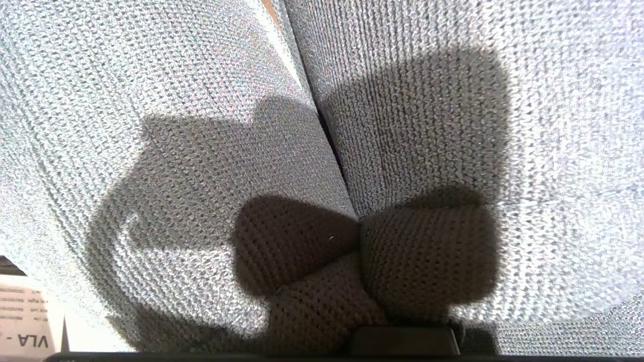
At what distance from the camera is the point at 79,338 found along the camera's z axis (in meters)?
0.351
